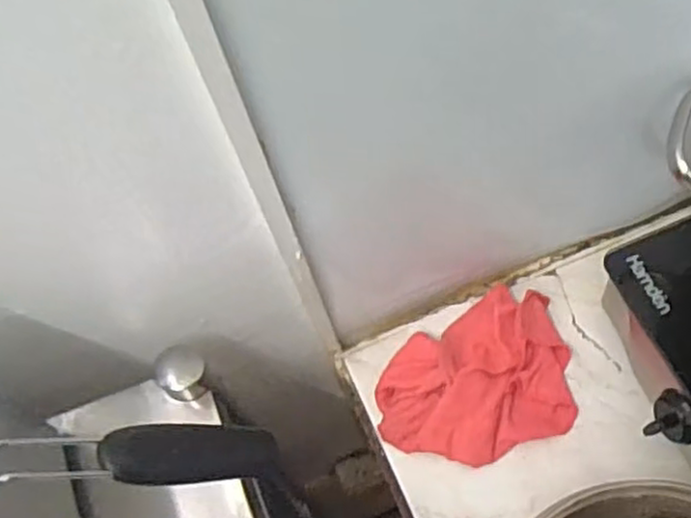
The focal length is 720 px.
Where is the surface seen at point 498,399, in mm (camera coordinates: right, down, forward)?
(136, 125, 610)

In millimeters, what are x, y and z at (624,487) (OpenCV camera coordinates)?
(197, 161, 464)

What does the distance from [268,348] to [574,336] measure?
11.34 inches

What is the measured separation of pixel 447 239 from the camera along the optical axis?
0.68m

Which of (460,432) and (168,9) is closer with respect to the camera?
(168,9)

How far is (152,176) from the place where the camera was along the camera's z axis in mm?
482

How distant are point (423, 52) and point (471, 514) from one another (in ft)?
1.27

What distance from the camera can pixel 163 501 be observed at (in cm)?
52.2

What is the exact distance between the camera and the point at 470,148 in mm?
659

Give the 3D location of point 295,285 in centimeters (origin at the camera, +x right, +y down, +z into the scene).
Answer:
(-3.4, 2.4, 58.3)

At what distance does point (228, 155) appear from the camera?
1.524 ft

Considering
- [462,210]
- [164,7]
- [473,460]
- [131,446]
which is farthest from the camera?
[462,210]

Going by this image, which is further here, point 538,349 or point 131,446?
point 538,349

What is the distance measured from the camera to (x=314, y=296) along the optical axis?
60.3cm

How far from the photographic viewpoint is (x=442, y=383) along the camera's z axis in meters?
0.62

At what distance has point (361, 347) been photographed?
0.69 metres

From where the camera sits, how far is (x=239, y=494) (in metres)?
0.52

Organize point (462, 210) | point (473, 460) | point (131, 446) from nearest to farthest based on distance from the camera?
1. point (131, 446)
2. point (473, 460)
3. point (462, 210)

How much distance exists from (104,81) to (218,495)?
27.3cm

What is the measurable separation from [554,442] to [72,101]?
1.452 ft

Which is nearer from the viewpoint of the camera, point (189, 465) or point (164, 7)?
point (164, 7)

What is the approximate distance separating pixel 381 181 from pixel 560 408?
0.26 metres

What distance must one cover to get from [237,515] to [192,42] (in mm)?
306
